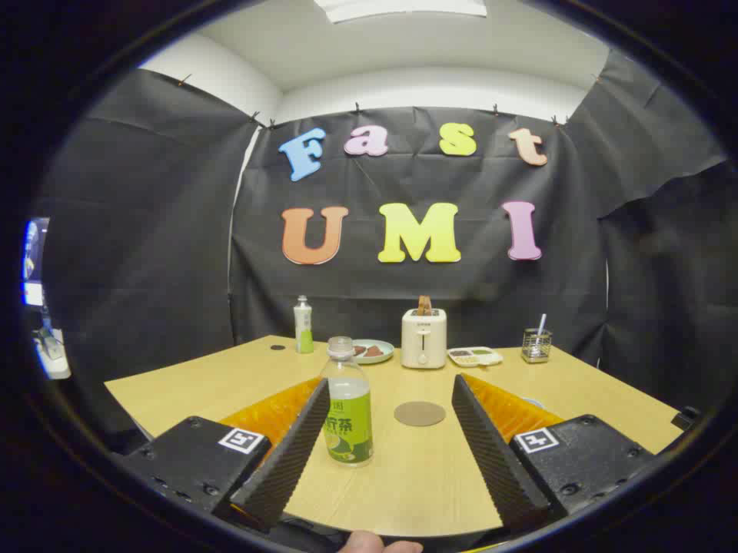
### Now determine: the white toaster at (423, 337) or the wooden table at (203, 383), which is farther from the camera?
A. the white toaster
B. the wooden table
A. the white toaster

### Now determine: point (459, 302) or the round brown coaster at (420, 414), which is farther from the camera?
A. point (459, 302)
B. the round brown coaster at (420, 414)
A. point (459, 302)

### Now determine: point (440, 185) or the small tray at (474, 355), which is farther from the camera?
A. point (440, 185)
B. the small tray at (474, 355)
A. point (440, 185)

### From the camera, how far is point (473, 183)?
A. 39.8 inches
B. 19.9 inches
A. 39.8 inches

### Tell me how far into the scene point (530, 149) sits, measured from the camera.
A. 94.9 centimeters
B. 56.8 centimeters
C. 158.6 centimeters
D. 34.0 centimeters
A. 94.9 centimeters

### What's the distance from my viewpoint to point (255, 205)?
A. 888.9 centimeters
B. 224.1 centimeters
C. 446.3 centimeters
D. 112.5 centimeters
D. 112.5 centimeters

